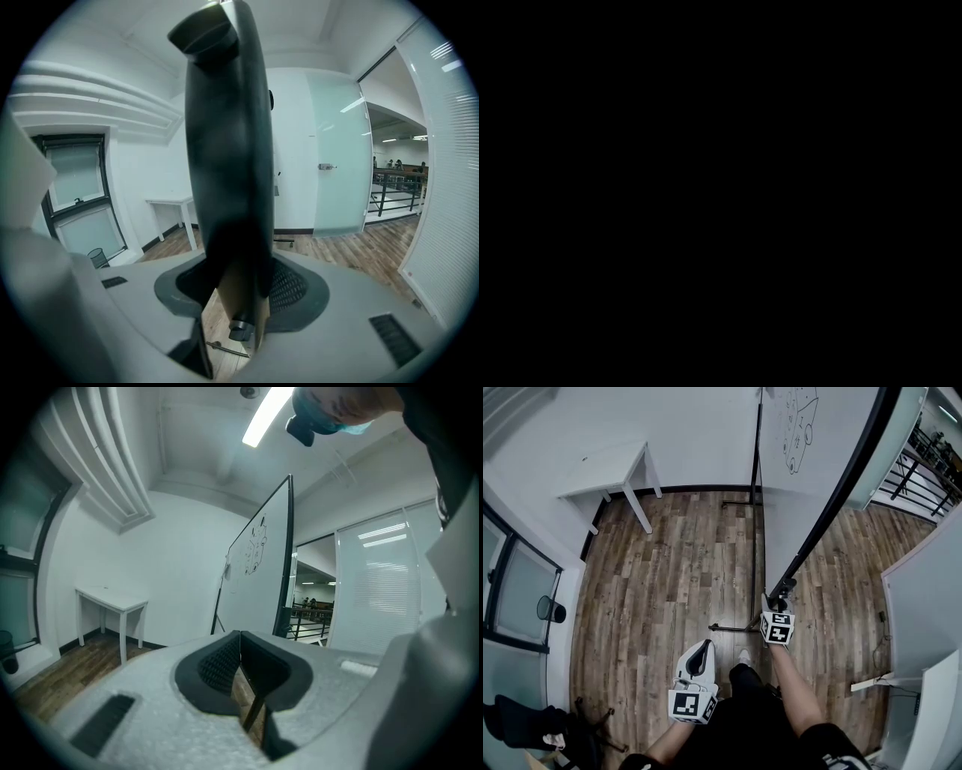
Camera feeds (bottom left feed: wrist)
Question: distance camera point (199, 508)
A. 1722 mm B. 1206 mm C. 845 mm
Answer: A

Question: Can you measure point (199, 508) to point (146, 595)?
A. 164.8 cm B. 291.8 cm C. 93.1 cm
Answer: A

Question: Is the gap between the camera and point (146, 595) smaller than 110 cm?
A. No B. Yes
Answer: A

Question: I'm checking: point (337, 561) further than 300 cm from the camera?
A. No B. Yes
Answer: A

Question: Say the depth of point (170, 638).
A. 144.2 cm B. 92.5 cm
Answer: A

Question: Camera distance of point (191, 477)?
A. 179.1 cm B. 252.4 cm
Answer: A

